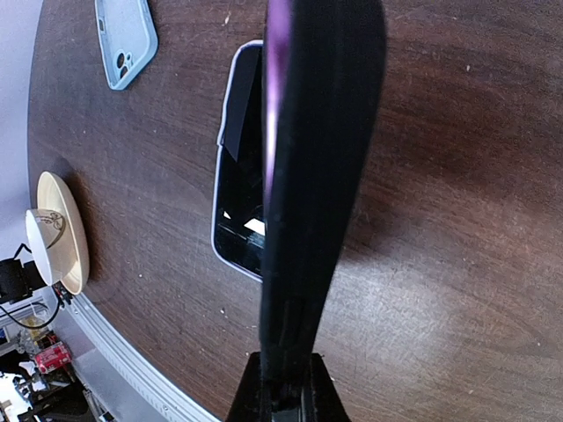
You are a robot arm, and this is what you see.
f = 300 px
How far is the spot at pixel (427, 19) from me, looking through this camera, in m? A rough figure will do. That's 0.12 meters.
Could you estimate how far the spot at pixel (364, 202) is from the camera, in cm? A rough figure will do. Around 16 centimeters.
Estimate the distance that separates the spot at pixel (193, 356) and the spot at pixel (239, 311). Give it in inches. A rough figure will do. It's about 4 inches.
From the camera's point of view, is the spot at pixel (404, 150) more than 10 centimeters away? Yes
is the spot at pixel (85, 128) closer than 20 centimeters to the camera No
